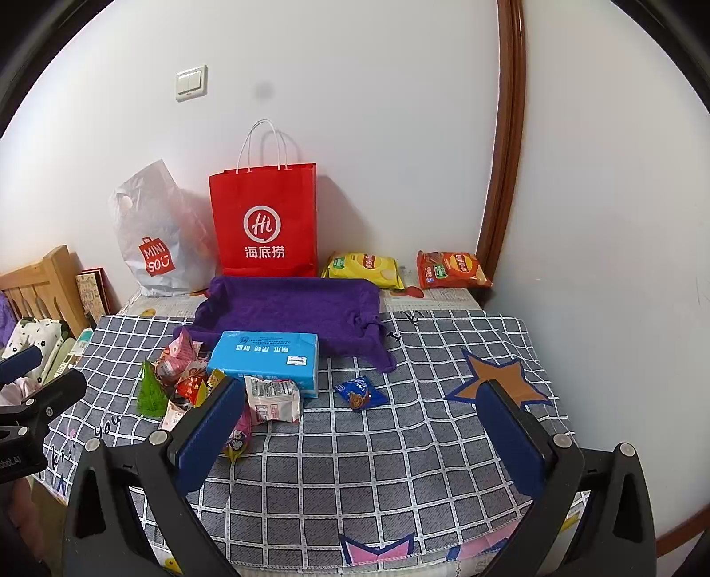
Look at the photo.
The actual distance between the surface at (516,414) and the surface at (324,440) is close to 289 millimetres.
The Euclidean distance from the surface at (367,287) to the surface at (591,341) measures 470 millimetres.
Relative to the camera, the surface at (190,143) sits at a depth of 499 millimetres.
Looking through the camera, the surface at (367,287) is about 580 millimetres away.
The distance between the lens and the surface at (516,414) is 75 millimetres.
The surface at (324,440) is at a depth of 311 millimetres.
From the look of it, the surface at (525,231) is 567 millimetres from the camera.
The surface at (591,341) is at a depth of 361 millimetres.
